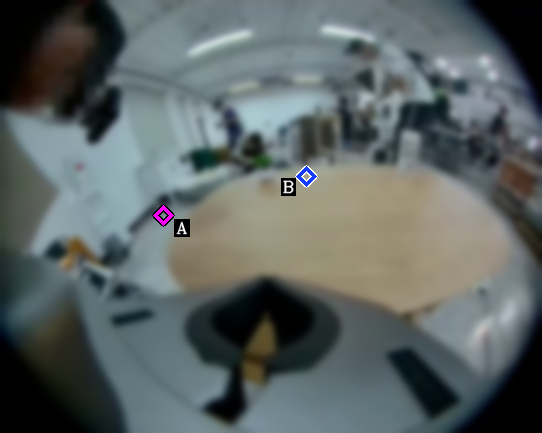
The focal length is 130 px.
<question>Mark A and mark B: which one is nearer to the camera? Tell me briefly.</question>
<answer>Mark B, by the look of it.</answer>
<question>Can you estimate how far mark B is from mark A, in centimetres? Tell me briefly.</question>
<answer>Estimated: 201 cm.</answer>
